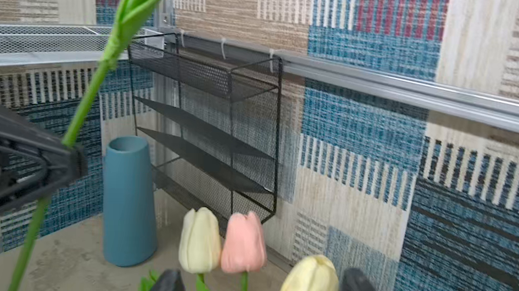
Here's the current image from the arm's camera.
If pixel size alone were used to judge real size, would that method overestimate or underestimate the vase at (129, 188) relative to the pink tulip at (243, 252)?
Underestimate
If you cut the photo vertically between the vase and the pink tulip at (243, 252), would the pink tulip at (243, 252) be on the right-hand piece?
Yes
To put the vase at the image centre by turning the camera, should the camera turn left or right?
Left
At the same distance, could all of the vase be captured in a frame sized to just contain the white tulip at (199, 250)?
No
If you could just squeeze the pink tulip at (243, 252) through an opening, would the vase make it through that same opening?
No
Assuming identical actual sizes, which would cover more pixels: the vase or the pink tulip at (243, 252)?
The pink tulip
